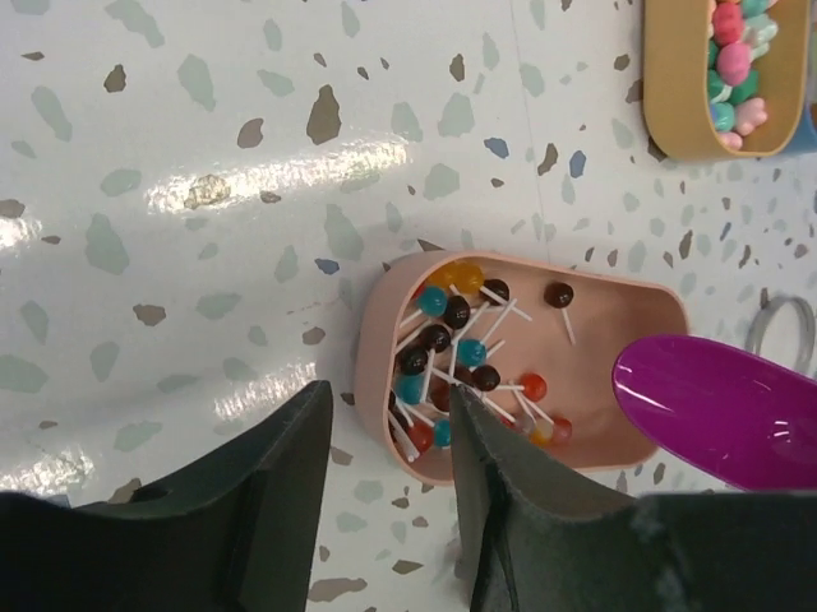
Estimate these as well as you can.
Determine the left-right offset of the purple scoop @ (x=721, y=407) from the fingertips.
Right 151 mm.
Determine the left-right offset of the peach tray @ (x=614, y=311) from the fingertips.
Right 130 mm.
